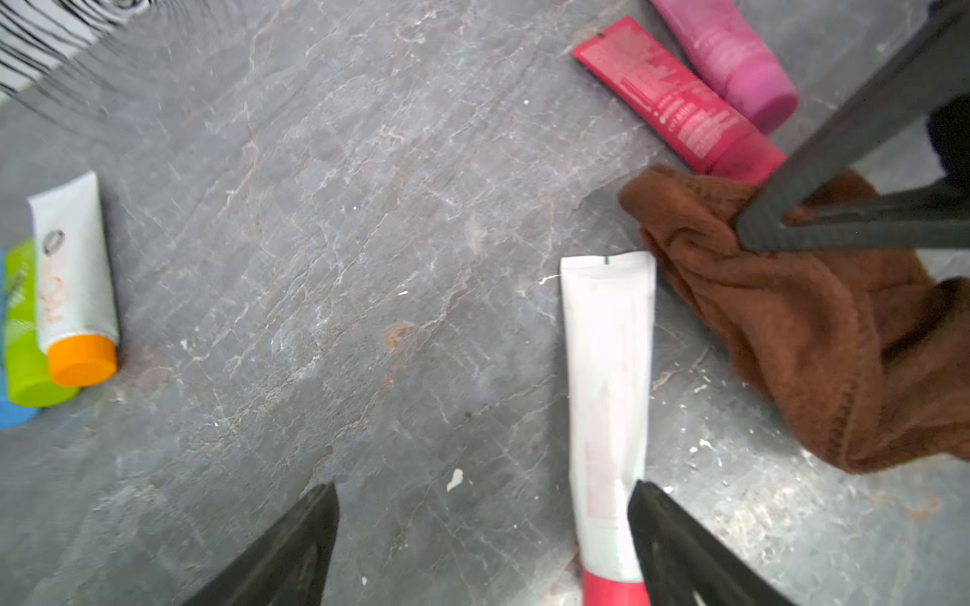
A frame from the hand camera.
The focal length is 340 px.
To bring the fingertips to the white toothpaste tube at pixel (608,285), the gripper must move 2.7 inches to the right, 0.6 inches up and 4.2 inches forward.
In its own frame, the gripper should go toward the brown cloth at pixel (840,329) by 5.1 inches to the right and 1.0 inches up.
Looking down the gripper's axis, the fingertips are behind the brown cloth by 1.7 inches.
